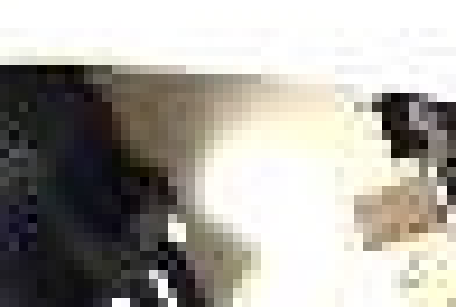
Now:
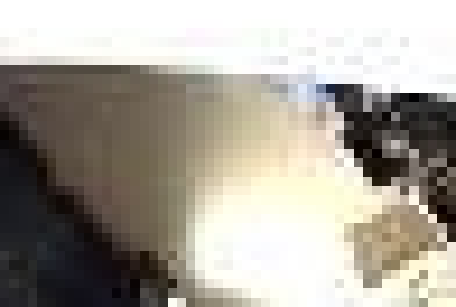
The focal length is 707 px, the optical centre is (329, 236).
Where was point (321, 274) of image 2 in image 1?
[319, 230]
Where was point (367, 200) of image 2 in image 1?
[383, 167]
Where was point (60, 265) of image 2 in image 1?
[73, 154]
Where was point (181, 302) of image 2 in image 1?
[179, 223]
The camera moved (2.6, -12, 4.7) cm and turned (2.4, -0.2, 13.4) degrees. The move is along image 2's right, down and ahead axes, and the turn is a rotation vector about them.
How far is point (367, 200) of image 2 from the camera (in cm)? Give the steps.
Match in image 1: (383, 167)
Lens distortion: small
Corrected for the turn = (383, 167) rotated by (-2.4, 0.2, -13.4) degrees = (371, 186)
Parallax in y = 186 - 200 = -14 px
Pixels from centre = 186 - 236 = -50 px
Depth = (focal length * move down - pixels from centre * move ahead) / parallax = (707 * (-12) - (-50) * 4.7) / (-14) = (-8484 - (-235)) / (-14) = -8249 / (-14) = 589.2 cm
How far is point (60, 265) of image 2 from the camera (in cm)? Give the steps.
Match in image 1: (73, 154)
Lens distortion: too large to triangulate
Depth by eye ≈ 515.1 cm
